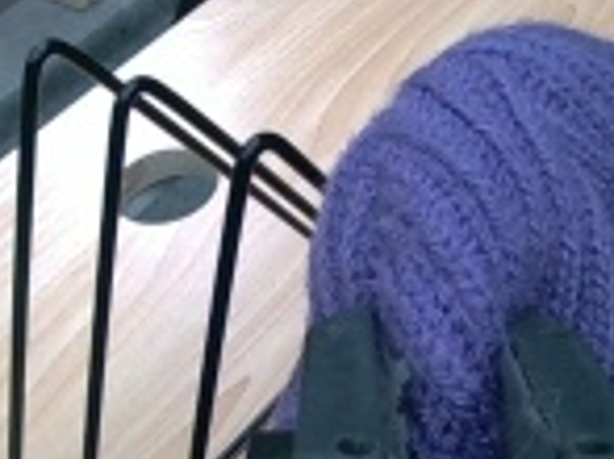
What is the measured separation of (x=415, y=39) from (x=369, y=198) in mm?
369

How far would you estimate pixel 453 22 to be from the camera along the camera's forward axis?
1.579ft

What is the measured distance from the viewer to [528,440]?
0.083 meters

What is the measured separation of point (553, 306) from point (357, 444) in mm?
40

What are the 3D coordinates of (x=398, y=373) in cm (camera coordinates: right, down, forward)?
(1.0, 1.6, 9.6)

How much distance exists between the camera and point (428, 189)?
0.113 metres

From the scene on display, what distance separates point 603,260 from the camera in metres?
0.110

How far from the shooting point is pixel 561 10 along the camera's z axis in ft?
1.570

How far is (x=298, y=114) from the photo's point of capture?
0.444 m

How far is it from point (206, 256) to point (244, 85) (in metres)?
0.115

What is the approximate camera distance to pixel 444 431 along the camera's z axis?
0.304 feet

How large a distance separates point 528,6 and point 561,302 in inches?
15.94

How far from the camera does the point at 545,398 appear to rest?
83mm

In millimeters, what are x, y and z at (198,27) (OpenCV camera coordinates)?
(-58, -107, 507)

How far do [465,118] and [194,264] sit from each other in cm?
27.2

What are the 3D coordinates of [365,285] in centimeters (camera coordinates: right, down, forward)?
(0.7, 0.7, 11.3)

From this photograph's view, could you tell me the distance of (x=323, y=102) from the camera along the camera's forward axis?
0.448 meters

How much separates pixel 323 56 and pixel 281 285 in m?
0.152
